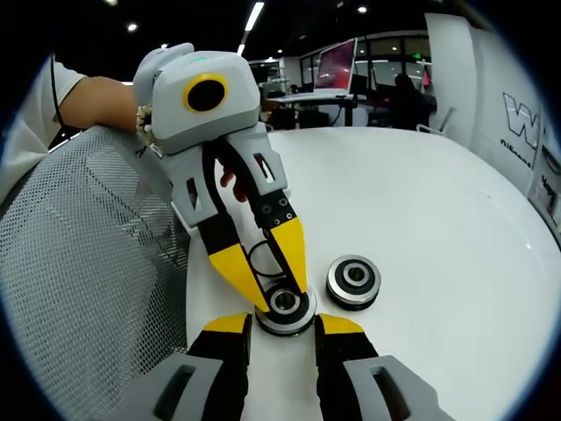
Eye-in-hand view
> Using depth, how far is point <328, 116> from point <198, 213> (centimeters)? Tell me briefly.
Around 236.3 centimetres.
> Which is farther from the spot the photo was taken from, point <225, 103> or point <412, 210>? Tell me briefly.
It would be point <412, 210>.
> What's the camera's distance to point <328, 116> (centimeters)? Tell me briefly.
197.3 centimetres, roughly.
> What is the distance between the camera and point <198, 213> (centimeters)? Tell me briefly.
The depth is 10.9 centimetres.
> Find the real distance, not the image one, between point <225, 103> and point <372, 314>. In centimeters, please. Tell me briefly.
About 17.7 centimetres apart.
